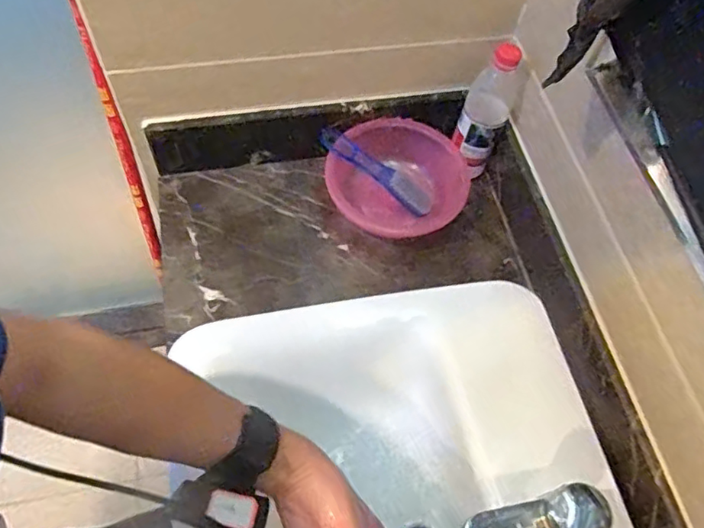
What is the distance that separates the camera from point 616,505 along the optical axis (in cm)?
58.0

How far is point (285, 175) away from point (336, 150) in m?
0.093

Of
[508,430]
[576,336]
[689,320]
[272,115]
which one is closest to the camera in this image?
[689,320]

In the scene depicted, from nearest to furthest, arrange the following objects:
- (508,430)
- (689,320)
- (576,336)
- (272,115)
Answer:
(689,320) < (508,430) < (576,336) < (272,115)

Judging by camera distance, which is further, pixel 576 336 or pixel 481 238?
pixel 481 238

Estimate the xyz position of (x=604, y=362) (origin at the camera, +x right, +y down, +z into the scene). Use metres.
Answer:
(0.289, 0.113, 0.667)

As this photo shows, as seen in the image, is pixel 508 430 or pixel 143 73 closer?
pixel 508 430

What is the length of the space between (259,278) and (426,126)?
12.68 inches

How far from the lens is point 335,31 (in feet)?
2.416

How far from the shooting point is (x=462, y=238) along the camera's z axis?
0.828 meters

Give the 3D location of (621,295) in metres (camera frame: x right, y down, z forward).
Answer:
(0.299, 0.035, 0.646)

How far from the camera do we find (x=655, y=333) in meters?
0.596

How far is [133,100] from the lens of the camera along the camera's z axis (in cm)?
75.5

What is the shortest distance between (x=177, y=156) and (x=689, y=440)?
2.350ft

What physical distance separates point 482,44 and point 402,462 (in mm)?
551

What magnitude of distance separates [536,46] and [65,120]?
2.416 ft

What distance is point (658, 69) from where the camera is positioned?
46.6 cm

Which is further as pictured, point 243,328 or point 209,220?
point 209,220

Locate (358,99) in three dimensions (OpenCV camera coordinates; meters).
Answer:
(0.009, -0.233, 0.827)

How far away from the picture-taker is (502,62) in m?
0.727

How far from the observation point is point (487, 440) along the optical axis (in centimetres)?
62.6

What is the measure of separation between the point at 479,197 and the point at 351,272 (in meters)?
0.228

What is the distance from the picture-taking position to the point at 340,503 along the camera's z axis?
453mm
